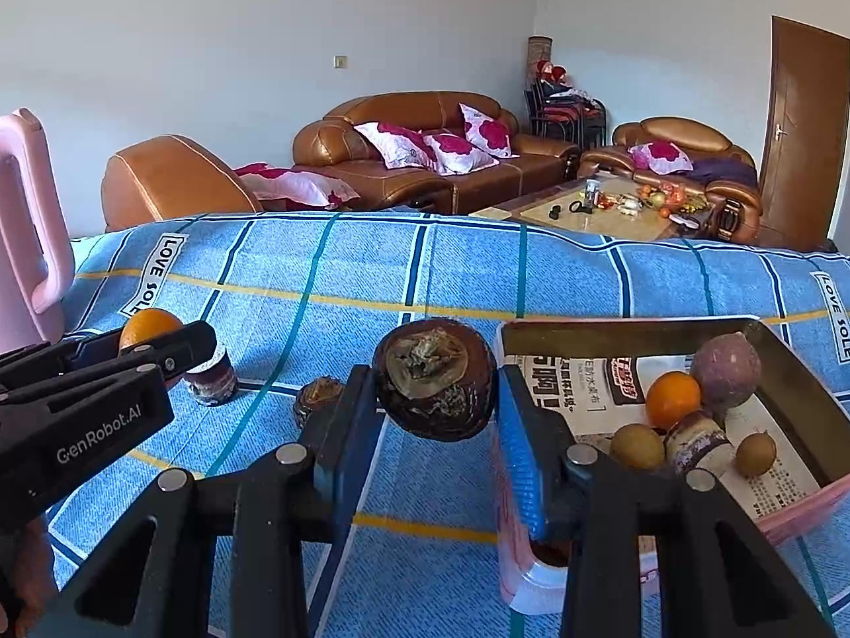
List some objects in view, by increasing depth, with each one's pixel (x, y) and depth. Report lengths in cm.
purple round fruit: [727, 368], 18.4 cm
orange tangerine: [673, 395], 19.0 cm
brown leather sofa: [163, 177], 91.3 cm
pink white pillow: [264, 181], 131.9 cm
pink white pillow: [398, 146], 214.8 cm
brown leather sofa: [331, 145], 223.2 cm
brown leather sofa: [741, 204], 231.1 cm
pink white pillow: [455, 155], 238.2 cm
pink white pillow: [661, 157], 280.0 cm
pink white pillow: [489, 134], 289.3 cm

